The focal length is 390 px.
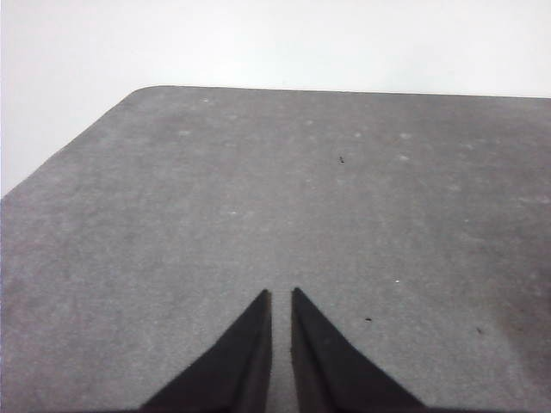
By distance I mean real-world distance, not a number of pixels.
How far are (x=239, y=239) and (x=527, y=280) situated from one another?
0.230m

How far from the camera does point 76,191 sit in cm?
39.6

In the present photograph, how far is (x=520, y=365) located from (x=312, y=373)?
218 millimetres

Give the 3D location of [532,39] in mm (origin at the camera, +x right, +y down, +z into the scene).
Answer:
(414, -278, 647)

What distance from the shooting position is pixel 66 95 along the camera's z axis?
71.2 centimetres

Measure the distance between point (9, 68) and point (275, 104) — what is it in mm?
475

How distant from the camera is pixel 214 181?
1.377 ft

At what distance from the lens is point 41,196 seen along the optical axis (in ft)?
1.270

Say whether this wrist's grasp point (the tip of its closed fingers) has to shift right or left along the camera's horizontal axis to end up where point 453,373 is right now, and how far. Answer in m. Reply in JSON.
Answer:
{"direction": "right", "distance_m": 0.101}

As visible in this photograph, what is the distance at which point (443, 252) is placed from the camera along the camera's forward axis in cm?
32.8

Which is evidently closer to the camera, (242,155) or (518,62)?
(242,155)

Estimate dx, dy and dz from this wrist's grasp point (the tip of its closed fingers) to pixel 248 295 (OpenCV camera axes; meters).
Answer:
(-0.025, 0.034, 0.159)

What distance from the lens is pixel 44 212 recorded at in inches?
14.33

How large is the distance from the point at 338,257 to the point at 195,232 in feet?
0.413

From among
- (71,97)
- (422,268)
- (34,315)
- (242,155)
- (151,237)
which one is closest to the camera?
(34,315)

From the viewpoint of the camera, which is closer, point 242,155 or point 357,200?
point 357,200

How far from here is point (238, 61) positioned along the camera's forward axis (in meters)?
0.678

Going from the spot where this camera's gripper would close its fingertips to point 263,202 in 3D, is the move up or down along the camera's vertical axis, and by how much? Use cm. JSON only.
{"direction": "up", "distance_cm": 3.4}

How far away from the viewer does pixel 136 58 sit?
67.7 cm

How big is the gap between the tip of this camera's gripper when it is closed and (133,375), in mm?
152

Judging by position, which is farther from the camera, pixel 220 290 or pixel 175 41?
pixel 175 41

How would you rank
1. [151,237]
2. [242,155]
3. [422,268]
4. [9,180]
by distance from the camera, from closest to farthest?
[422,268], [151,237], [242,155], [9,180]

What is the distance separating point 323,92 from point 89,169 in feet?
1.377

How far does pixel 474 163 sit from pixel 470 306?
24.9cm

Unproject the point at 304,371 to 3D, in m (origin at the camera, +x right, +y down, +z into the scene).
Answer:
(0.005, 0.040, 0.095)

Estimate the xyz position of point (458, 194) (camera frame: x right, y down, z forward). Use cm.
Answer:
(18.3, -1.3, 40.8)

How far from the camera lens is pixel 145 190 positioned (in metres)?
0.401
